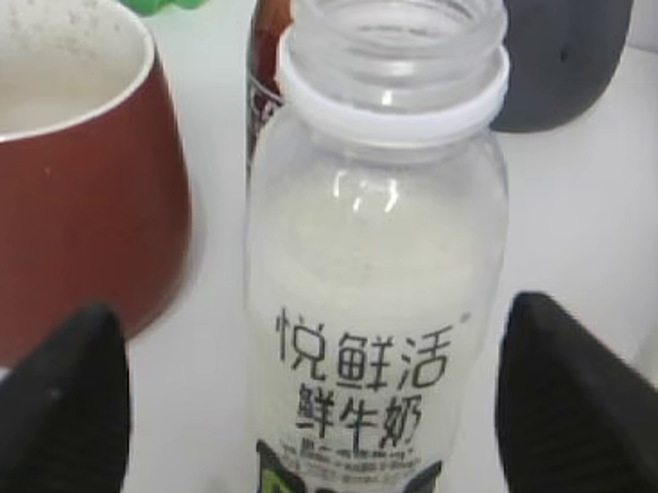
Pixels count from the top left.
Prompt: Which of these two is further from the camera: the red-brown mug at (4, 174), the milk bottle at (377, 276)? Answer in JSON.
Response: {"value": "red-brown mug"}

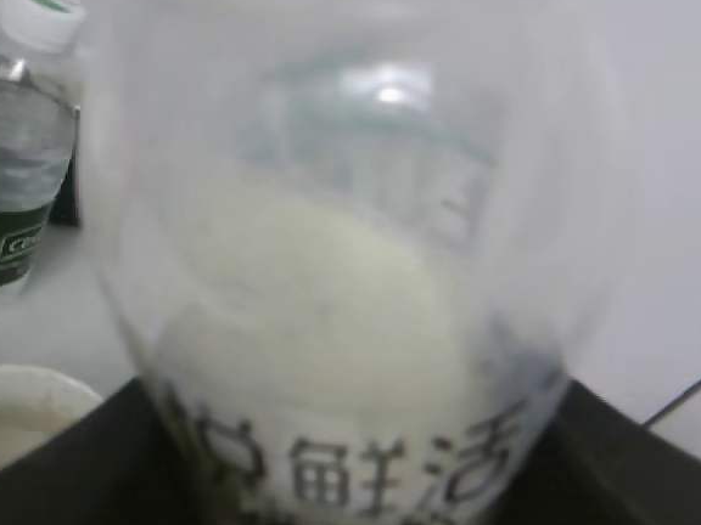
Prompt: Which of these two is further from the camera: the surface at (500, 367), the surface at (663, 500)? Answer in JSON.
Response: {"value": "surface at (500, 367)"}

